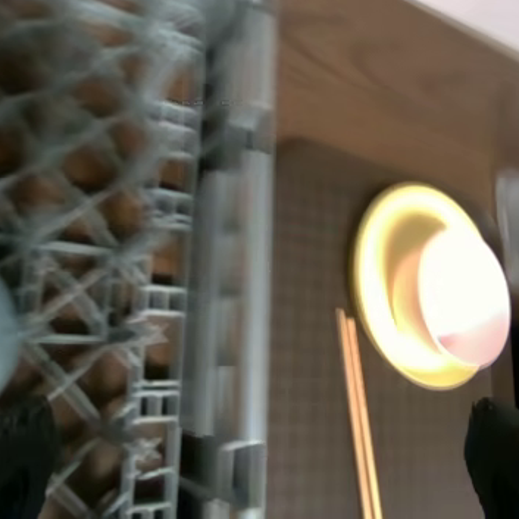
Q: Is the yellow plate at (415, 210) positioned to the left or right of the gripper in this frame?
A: Right.
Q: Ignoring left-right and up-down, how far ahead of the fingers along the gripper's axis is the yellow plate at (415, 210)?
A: Roughly 36.7 centimetres.
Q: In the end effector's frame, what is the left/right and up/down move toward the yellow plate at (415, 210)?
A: Right 15.5 centimetres and down 9.4 centimetres.
